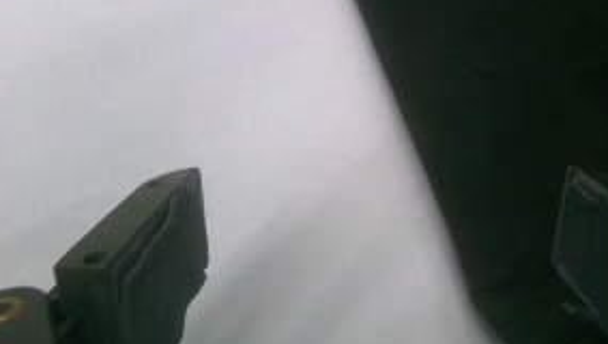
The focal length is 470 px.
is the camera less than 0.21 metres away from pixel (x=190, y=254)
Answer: yes
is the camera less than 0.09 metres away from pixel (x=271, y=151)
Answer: no
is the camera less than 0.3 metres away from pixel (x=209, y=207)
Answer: yes
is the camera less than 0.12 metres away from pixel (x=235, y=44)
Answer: no
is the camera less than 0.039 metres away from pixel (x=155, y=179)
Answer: no
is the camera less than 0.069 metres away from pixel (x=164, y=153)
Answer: no
